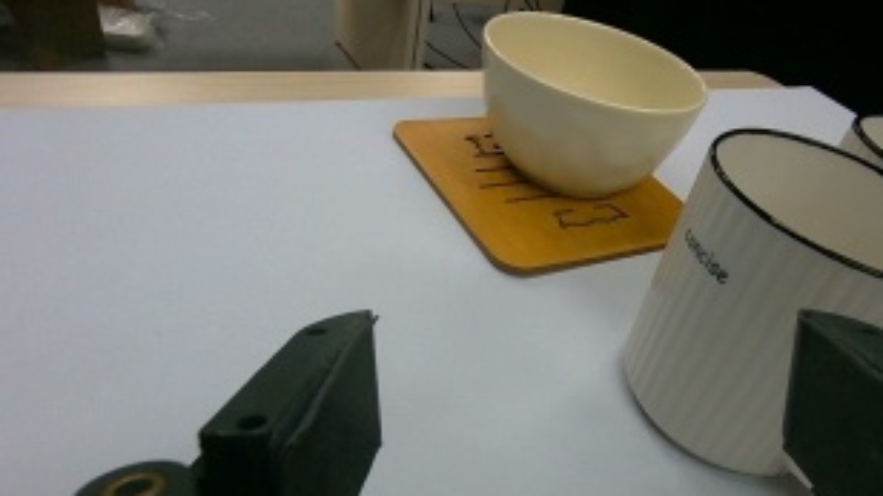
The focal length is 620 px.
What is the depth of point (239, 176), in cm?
28.9
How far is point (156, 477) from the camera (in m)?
0.06
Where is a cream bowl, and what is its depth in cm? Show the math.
Location: (580, 141)
Edge pixels: (486, 85), (683, 134)
Apparent size = sqrt((683 - 486)**2 + (134 - 85)**2) = 203 px
Real size ~ 10.0 cm
Distance = focal length * real size / apparent size = 620 * 10.0 / 203 = 30.5 cm
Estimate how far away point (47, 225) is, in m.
0.24
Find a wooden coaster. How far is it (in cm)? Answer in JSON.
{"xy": [540, 230], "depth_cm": 30.7}
